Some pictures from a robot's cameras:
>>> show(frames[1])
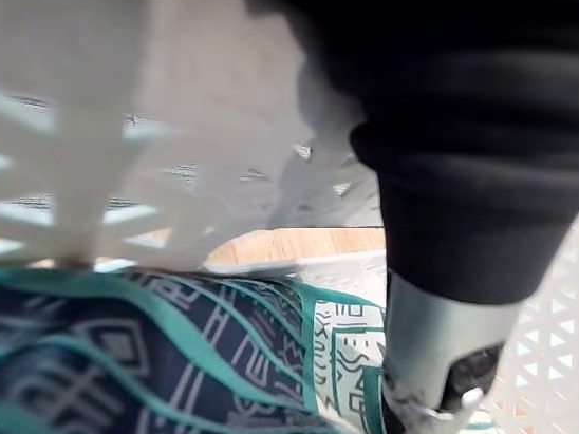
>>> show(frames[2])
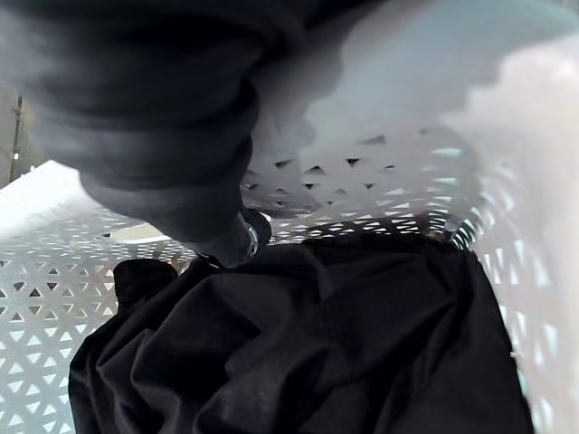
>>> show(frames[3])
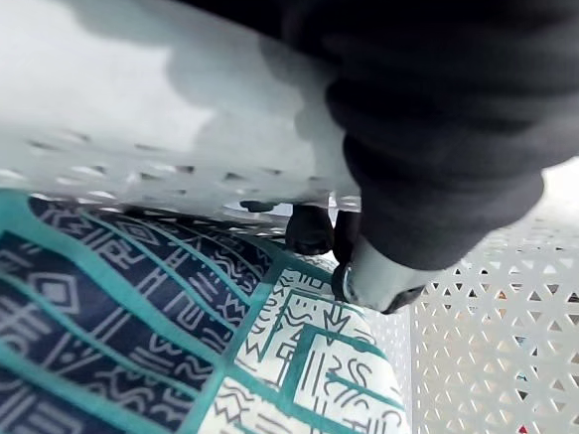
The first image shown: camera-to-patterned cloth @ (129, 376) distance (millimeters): 54
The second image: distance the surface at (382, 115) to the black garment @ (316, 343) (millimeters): 83
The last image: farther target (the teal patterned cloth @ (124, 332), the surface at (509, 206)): teal patterned cloth @ (124, 332)
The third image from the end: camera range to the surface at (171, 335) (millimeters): 87
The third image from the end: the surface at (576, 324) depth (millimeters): 130
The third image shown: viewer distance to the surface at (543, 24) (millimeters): 39
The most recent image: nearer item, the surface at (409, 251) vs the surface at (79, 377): surface at (409, 251)
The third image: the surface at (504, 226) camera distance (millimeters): 93
